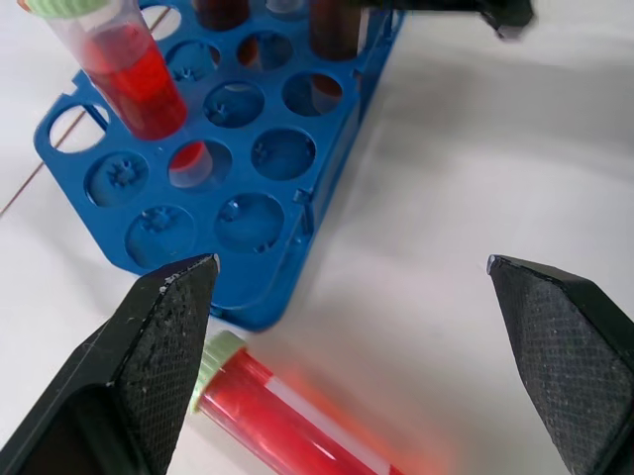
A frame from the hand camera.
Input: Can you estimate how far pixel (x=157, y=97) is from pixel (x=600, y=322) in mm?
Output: 158
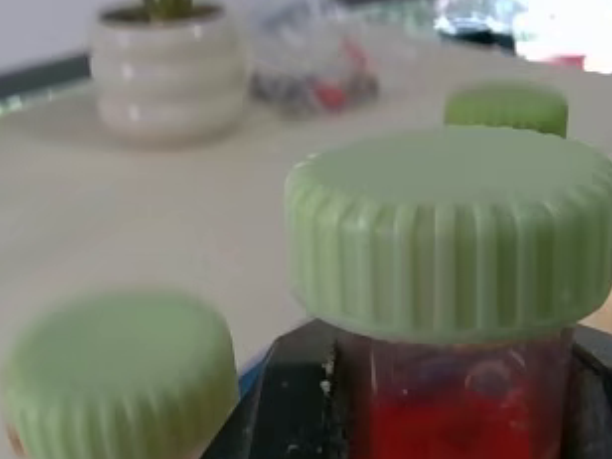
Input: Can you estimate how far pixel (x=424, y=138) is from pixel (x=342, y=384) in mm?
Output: 29
